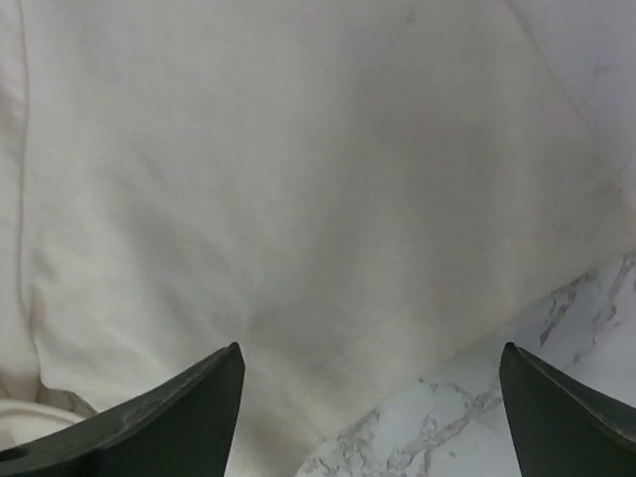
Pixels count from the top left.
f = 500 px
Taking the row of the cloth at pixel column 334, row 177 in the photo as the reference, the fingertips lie below it.
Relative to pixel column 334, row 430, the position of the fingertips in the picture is higher.
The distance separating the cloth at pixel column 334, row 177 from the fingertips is 2.1 in.
